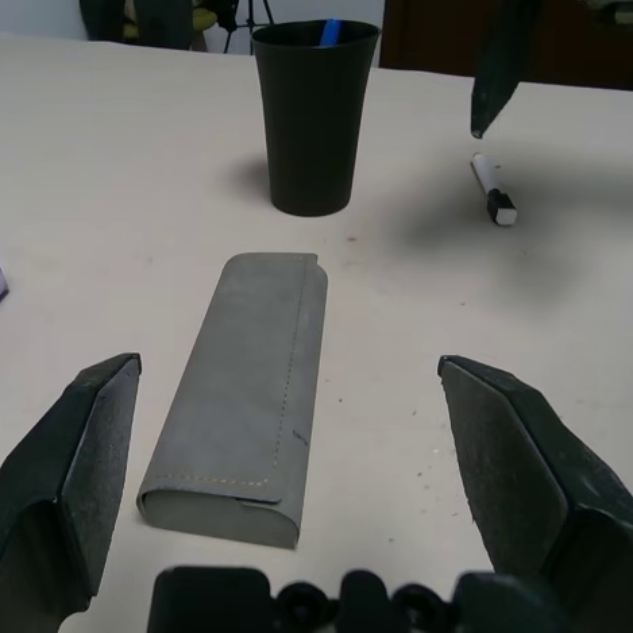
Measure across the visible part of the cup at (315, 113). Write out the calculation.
Actual size: about 13.1 cm
Edge pixels: (315, 20), (315, 215)
Size in pixels = 215 - 20 = 195 px
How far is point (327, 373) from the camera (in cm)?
25.4
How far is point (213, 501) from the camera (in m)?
0.178
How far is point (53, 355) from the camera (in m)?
0.278
